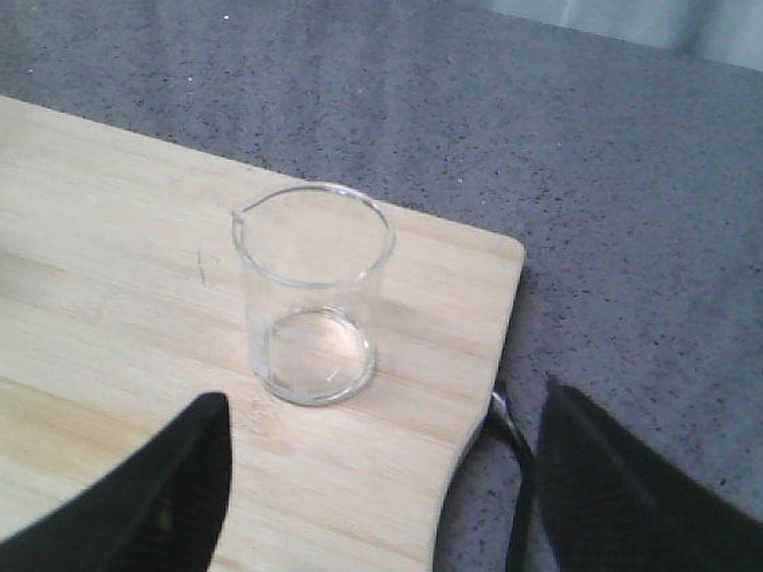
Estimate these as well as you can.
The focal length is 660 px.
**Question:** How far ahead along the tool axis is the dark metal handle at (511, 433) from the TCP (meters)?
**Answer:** About 0.098 meters along the axis.

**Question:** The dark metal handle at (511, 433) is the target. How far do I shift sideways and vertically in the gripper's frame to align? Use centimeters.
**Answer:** It's 4.2 centimeters to the right and 7.0 centimeters down.

